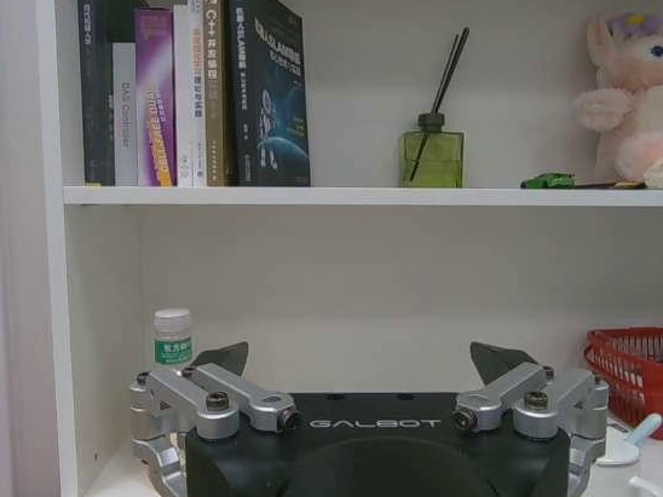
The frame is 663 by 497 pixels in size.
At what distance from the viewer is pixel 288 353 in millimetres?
770

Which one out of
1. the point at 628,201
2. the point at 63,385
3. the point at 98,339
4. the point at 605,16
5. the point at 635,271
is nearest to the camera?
the point at 63,385

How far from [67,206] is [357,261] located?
0.419m

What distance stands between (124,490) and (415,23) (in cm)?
74.8

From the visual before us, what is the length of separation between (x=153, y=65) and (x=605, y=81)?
2.089 ft

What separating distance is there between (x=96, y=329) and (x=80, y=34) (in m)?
0.337

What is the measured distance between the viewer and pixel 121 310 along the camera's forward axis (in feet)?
2.147

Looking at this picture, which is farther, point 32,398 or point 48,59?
point 32,398

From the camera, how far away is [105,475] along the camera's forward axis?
0.577m

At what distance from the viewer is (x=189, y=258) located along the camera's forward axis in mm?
743

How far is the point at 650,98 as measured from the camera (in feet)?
2.188

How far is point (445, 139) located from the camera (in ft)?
2.340

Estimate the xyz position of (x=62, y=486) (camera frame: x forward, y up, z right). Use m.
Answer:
(0.512, -0.256, -0.288)

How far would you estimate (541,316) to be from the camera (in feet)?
2.609

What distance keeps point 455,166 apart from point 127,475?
60.6 cm

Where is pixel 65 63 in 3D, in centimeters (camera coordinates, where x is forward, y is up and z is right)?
(49.4, 19.3, -27.7)

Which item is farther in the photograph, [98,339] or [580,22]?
[580,22]

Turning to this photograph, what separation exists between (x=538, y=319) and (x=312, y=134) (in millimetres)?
483

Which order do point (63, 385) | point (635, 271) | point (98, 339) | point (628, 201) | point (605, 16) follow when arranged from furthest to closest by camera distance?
point (635, 271) → point (605, 16) → point (98, 339) → point (628, 201) → point (63, 385)

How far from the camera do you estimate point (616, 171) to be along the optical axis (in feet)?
2.207

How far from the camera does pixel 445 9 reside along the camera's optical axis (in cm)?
72.8

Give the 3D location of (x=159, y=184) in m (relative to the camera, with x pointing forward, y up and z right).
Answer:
(0.558, 0.075, -0.202)

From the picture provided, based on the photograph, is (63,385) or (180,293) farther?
(180,293)
